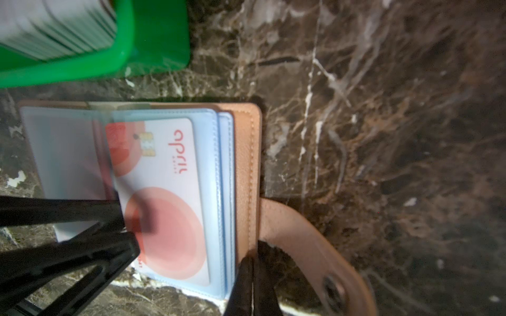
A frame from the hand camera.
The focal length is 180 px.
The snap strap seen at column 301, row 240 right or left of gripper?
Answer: right
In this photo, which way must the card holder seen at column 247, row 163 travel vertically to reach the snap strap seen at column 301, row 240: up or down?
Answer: down
